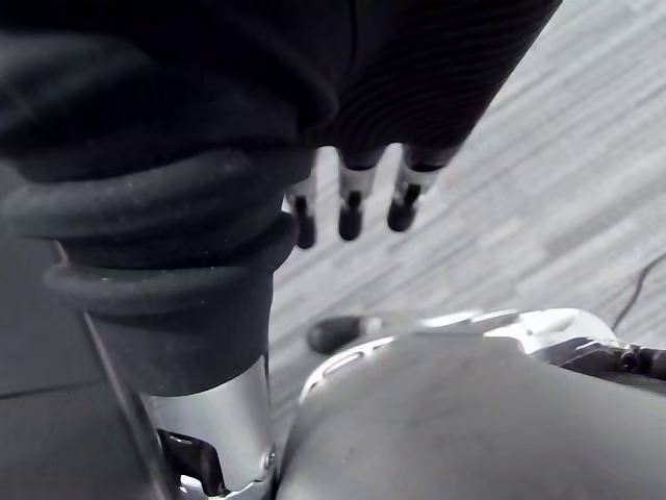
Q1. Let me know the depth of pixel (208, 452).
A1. I'd estimate 70 mm.

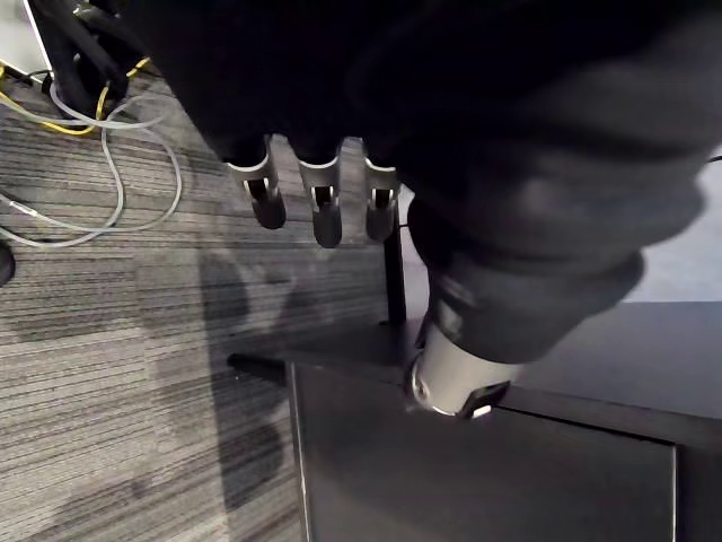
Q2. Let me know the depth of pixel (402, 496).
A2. I'd estimate 293 mm.

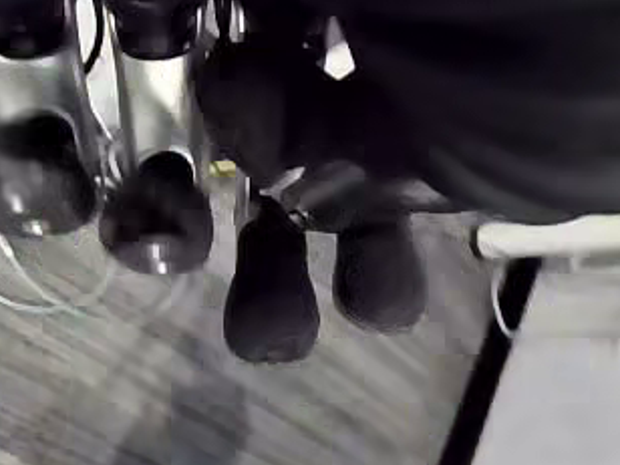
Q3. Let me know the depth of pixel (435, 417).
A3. I'd estimate 926 mm.

